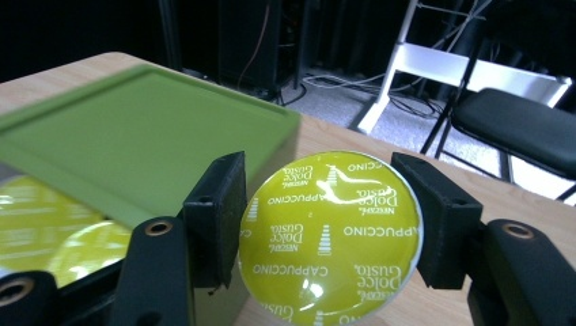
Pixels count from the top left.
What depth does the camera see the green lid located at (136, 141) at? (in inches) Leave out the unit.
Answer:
6.3
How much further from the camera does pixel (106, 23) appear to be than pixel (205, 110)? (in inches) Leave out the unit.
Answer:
29.9
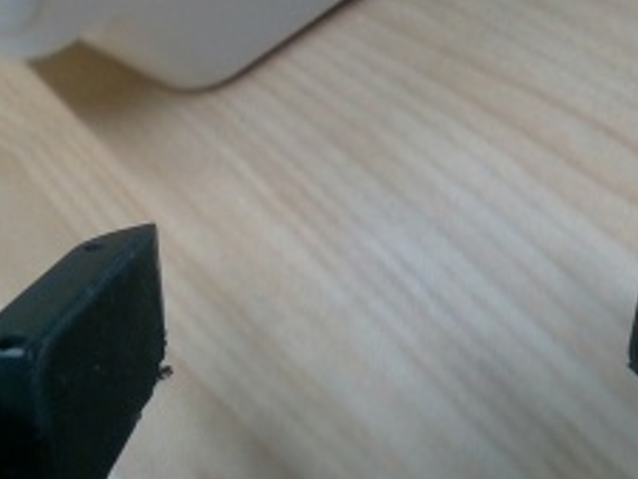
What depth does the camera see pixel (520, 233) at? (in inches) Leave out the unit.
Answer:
5.6
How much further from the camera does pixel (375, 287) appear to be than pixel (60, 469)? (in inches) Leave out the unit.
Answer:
2.8
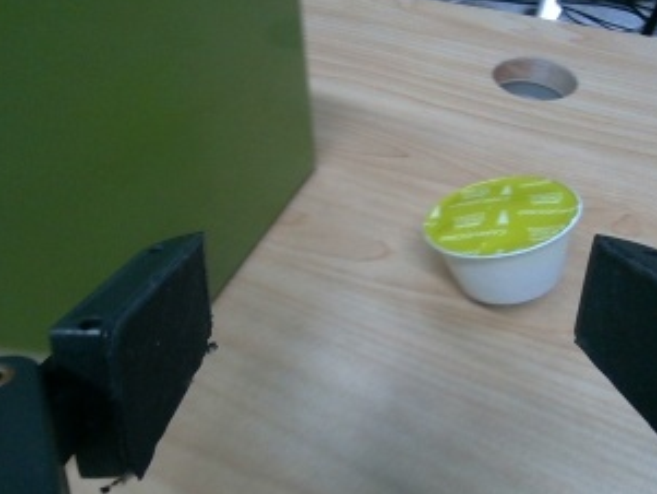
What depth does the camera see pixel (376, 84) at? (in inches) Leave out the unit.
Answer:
11.4
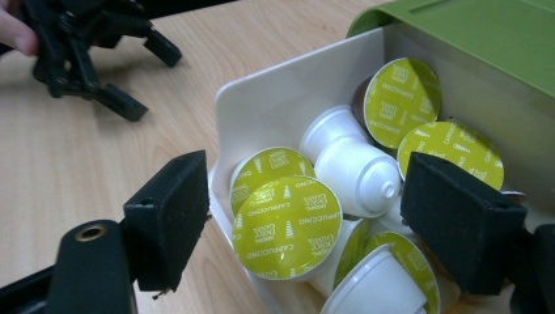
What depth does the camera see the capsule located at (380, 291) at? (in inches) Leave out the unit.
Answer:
4.8
